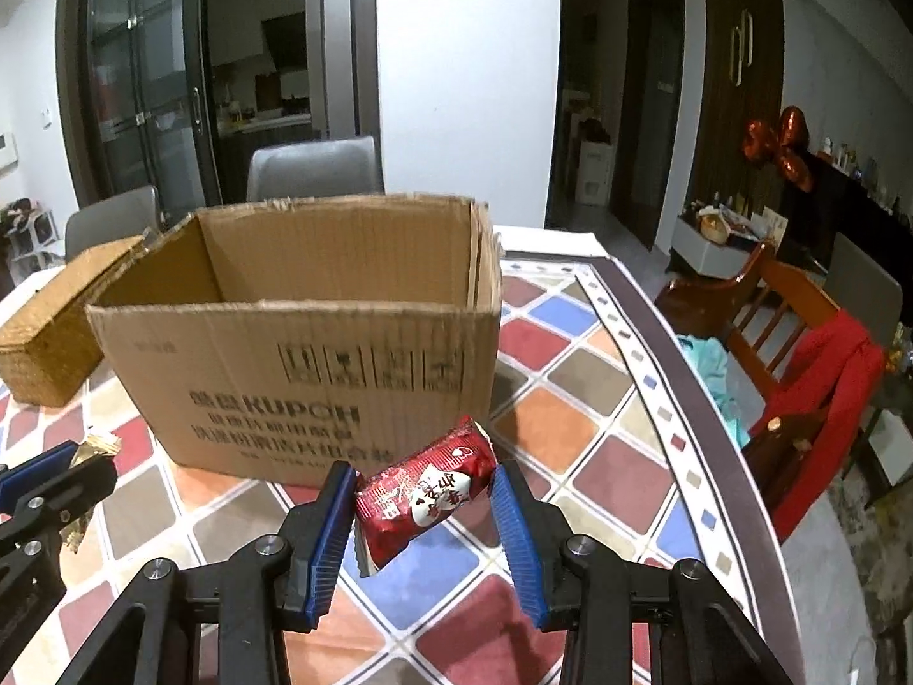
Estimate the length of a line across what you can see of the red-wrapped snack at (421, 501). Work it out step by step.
Real size ≈ 2.3 cm
Edges: (394, 465), (437, 522)
Apparent size = √((437 − 394)² + (522 − 465)²) = 71 px
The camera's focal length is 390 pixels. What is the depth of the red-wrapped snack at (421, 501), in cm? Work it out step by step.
Distance = focal length × real size / apparent size = 390 × 2.3 / 71 = 12.6 cm
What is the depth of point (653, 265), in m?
2.206
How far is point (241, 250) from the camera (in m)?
0.292
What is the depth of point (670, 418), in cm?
30.1
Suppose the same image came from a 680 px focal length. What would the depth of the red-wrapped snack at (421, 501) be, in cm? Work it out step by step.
Distance = focal length × real size / apparent size = 680 × 2.3 / 71 = 22.0 cm
